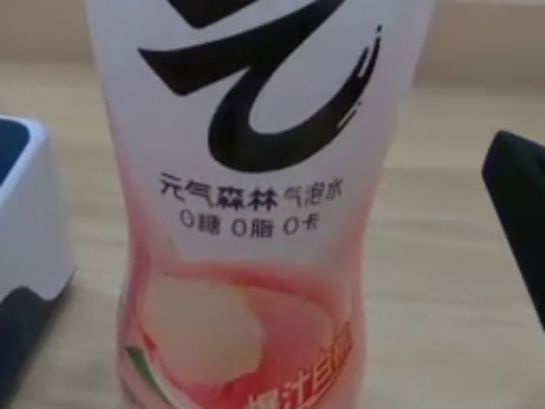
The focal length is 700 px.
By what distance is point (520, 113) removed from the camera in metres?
0.380

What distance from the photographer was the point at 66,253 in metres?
0.245

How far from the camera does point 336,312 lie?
158 millimetres

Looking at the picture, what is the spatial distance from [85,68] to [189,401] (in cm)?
30.0

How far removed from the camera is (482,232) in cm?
30.1

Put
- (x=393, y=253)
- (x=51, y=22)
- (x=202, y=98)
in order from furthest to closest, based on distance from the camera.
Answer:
(x=51, y=22) > (x=393, y=253) > (x=202, y=98)

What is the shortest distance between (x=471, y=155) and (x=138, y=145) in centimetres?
25.2

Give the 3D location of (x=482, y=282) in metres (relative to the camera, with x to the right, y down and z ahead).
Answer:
(0.078, 0.030, 0.277)

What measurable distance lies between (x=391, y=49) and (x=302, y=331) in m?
0.067

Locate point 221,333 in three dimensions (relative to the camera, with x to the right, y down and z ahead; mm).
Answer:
(-11, 28, 150)

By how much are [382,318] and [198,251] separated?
5.45 inches

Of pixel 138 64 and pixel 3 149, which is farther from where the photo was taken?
pixel 3 149

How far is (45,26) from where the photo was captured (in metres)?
0.464

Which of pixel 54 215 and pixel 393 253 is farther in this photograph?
pixel 393 253

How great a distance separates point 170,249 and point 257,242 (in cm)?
1.9

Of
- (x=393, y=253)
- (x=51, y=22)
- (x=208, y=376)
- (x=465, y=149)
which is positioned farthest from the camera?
(x=51, y=22)

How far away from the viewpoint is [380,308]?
0.264 m

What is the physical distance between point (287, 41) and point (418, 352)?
168 mm

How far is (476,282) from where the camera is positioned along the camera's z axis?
0.277 m

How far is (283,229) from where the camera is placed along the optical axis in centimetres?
13.2

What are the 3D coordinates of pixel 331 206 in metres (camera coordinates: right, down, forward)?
(0.011, 0.000, 0.132)

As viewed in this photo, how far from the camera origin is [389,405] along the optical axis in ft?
0.756
